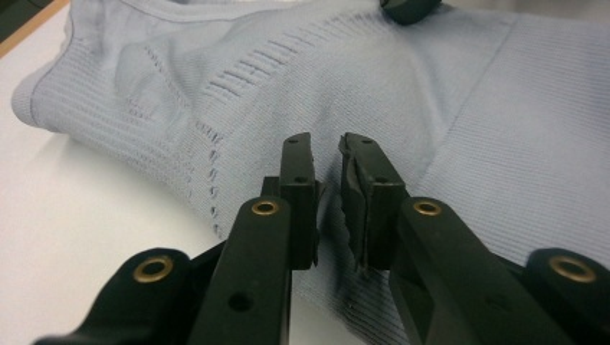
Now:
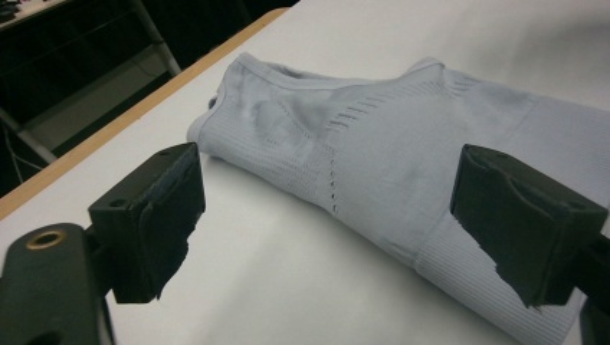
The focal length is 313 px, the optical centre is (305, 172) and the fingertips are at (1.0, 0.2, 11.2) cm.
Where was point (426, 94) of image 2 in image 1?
[360, 34]
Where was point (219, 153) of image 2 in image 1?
[66, 132]
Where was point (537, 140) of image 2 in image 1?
[515, 86]
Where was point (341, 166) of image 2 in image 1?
[226, 162]
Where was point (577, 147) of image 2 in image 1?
[571, 91]
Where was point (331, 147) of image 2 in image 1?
[212, 128]
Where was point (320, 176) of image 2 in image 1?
[195, 175]
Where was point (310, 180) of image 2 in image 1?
[183, 180]
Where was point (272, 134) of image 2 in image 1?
[137, 101]
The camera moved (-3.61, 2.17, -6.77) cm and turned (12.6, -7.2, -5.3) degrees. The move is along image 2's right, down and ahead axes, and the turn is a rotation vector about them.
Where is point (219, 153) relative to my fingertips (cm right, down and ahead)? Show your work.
Match in image 1: (66, 132)
Lens distortion: small
With the camera's turn undone = (66, 132) rotated by (-12.6, 7.2, 5.3) degrees = (126, 183)
Disparity in x = 126 - 219 = -93 px
Pixels from centre = 126 - 305 = -179 px
Depth = (focal length * move right - pixels from centre * move ahead) / disparity = (313 * (-3.61) - (-179) * (-6.77)) / (-93) = (-1129.93 - 1211.83) / (-93) = -2341.76 / (-93) = 25.2 cm
Right of the camera = (x - centre x) * depth / focal length = (219 - 305) * 25.2 / 313 = -6.9 cm
Down from the camera = (y - centre y) * depth / focal length = (153 - 172) * 25.2 / 313 = -1.5 cm
From the fingertips = (right, down, depth) - fingertips = (-6.9, -1.5, 25.2) - (1.0, 0.2, 11.2) = (-7.9, -1.7, 14.0) cm
Would the fingertips close on that exact spot? no
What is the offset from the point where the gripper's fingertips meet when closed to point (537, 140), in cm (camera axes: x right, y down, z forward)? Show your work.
Match in image 1: (515, 86)
Lens distortion: small
With the camera's turn undone = (515, 86) rotated by (-12.6, 7.2, 5.3) degrees = (574, 175)
Disparity in x = 574 - 537 = 37 px
Pixels from centre = 574 - 305 = 269 px
Depth = (focal length * move right - pixels from centre * move ahead) / disparity = (313 * (-3.61) - 269 * (-6.77)) / 37 = (-1129.93 - (-1821.13)) / 37 = 691.2 / 37 = 18.7 cm
Right of the camera ≈ 14.1 cm
Down from the camera ≈ -2.0 cm
From the fingertips = (right, down, depth) - fingertips = (14.1, -2.0, 18.7) - (1.0, 0.2, 11.2) = (13.1, -2.2, 7.5) cm
Would the fingertips close on that exact spot? no
